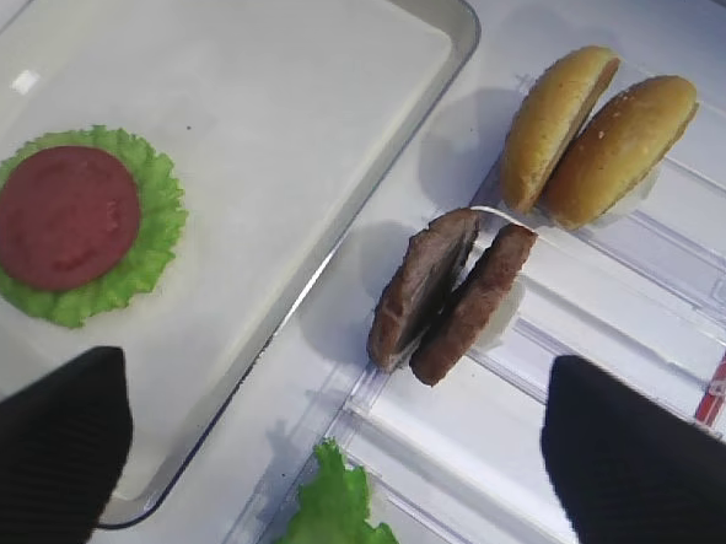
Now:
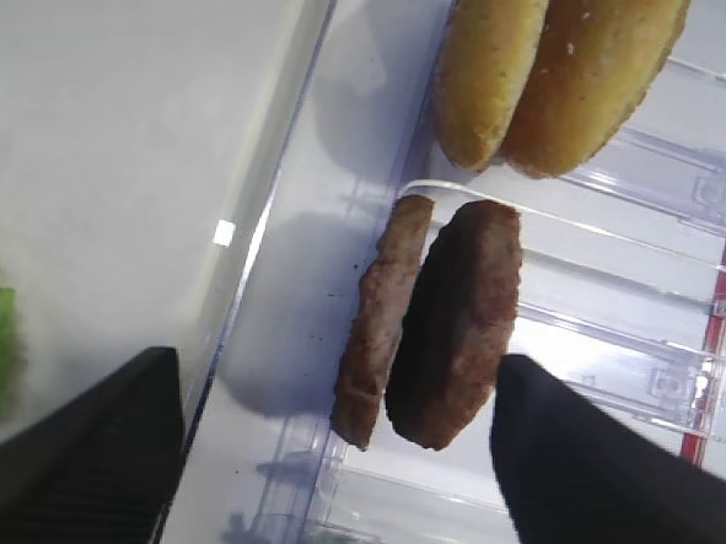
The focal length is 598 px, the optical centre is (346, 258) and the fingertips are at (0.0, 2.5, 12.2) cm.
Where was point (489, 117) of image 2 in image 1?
[530, 165]
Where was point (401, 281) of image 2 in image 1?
[437, 244]
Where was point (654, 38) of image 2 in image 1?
[659, 137]
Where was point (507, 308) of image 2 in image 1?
[505, 282]
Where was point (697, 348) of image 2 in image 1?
[689, 413]
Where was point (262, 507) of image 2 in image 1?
[301, 422]
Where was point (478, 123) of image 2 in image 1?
[522, 169]
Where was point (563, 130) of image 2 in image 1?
[584, 189]
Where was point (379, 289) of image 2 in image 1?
[420, 244]
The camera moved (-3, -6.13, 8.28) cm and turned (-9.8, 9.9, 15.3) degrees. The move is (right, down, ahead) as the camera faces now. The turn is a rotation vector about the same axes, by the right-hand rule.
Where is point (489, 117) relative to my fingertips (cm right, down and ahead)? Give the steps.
Same point in image 1: (530, 165)
Lens distortion: small
Corrected for the turn = (530, 165) rotated by (9.8, -9.9, -15.3) degrees = (384, 29)
Shift in x = 384 - 489 = -105 px
Pixels from centre = 384 - 346 = 38 px
Depth = (focal length * move right - pixels from centre * move ahead) / shift = (598 * (-3) - 38 * 8.28) / (-105) = (-1794 - 314.64) / (-105) = -2108.64 / (-105) = 20.1 cm
Right of the camera = (x - centre x) * depth / focal length = (489 - 346) * 20.1 / 598 = 4.8 cm
Down from the camera = (y - centre y) * depth / focal length = (117 - 258) * 20.1 / 598 = -4.7 cm
Offset = (right, down, depth) - fingertips = (4.8, -4.7, 20.1) - (0.0, 2.5, 12.2) = (4.8, -7.2, 7.9) cm
Would closing now pinch that exact spot? no
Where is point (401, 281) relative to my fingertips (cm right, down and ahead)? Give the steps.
Same point in image 1: (437, 244)
Lens distortion: small
Corrected for the turn = (437, 244) rotated by (9.8, -9.9, -15.3) degrees = (314, 132)
Shift in y = 132 - 281 = -149 px
Pixels from centre = 132 - 258 = -126 px
Depth = (focal length * move down - pixels from centre * move ahead) / shift = (598 * (-6.13) - (-126) * 8.28) / (-149) = (-3665.74 - (-1043.28)) / (-149) = -2622.46 / (-149) = 17.6 cm
Right of the camera = (x - centre x) * depth / focal length = (401 - 346) * 17.6 / 598 = 1.6 cm
Down from the camera = (y - centre y) * depth / focal length = (281 - 258) * 17.6 / 598 = 0.7 cm
Offset = (right, down, depth) - fingertips = (1.6, 0.7, 17.6) - (0.0, 2.5, 12.2) = (1.6, -1.8, 5.4) cm
Would closing now pinch that exact spot? no
